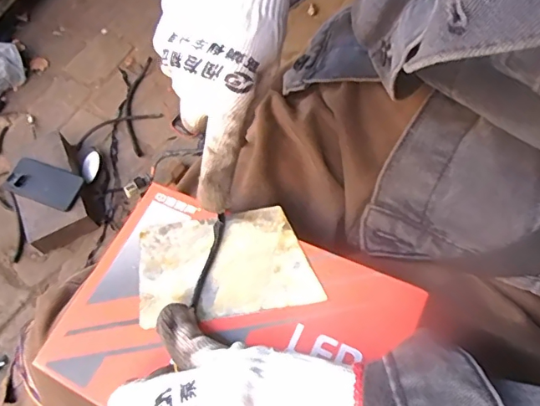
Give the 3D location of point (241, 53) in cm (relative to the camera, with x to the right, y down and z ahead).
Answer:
(-1.7, -9.0, 29.9)

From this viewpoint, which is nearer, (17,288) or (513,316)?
(513,316)

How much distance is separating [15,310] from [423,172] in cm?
78.0

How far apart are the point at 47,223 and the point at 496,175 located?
76.6 cm

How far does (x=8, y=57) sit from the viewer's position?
3.449 ft

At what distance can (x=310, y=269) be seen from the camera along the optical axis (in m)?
0.325

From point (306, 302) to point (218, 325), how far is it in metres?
0.058

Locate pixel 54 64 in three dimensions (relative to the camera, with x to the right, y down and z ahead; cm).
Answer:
(-49.8, -32.1, 110.7)

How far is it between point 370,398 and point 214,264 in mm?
145

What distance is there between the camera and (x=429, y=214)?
0.350m

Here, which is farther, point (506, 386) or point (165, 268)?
point (165, 268)

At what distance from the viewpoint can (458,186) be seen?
0.333 m

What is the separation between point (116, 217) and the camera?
0.943 metres

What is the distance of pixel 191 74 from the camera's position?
0.996 feet

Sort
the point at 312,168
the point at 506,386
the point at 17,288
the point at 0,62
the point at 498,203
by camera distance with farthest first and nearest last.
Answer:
1. the point at 0,62
2. the point at 17,288
3. the point at 312,168
4. the point at 498,203
5. the point at 506,386

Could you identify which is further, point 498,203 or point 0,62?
point 0,62

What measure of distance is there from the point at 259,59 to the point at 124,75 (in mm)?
853

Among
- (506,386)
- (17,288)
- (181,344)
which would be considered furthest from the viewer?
(17,288)

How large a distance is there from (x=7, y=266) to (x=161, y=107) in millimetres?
441

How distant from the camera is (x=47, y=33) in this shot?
1.151 metres

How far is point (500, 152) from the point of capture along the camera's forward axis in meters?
0.326

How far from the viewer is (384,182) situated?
0.359 metres

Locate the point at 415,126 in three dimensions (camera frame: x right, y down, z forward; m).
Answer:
(0.105, -0.055, 0.363)
